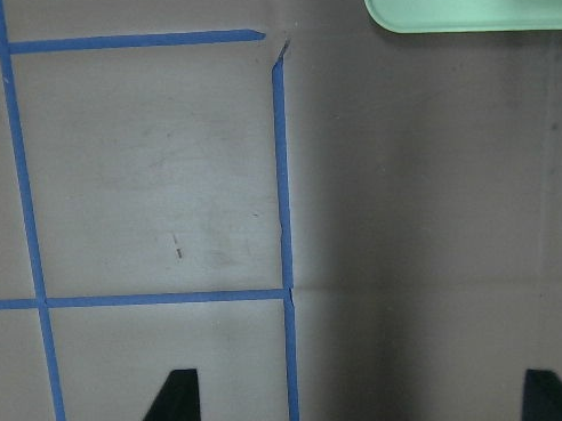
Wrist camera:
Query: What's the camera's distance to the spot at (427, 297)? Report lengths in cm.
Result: 50.2
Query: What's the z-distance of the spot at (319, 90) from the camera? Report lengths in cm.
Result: 47.1
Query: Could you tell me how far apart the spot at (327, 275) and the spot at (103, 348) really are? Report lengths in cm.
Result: 23.3
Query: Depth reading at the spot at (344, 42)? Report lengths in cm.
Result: 46.2
